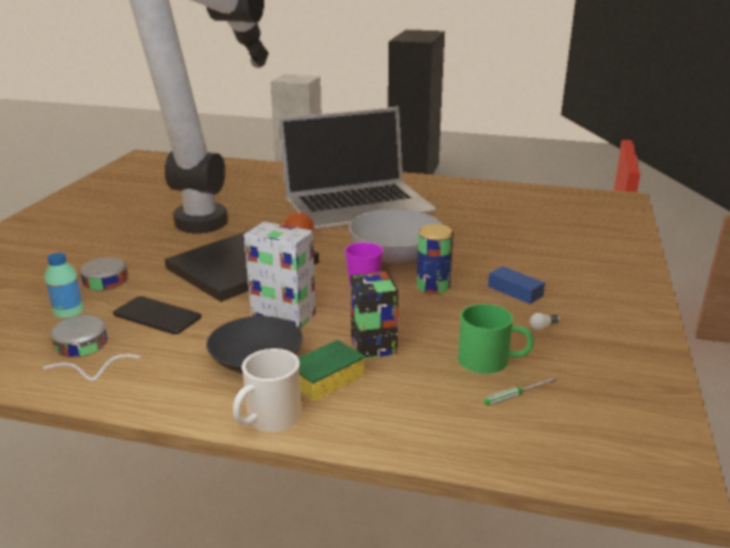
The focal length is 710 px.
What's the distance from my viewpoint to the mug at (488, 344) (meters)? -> That's 1.10 metres.
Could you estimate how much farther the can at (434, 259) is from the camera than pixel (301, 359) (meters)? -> Depth difference is 0.23 metres.
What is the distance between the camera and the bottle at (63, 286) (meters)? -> Its depth is about 1.26 metres.
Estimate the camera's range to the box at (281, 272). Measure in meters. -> Its depth is about 1.20 metres.
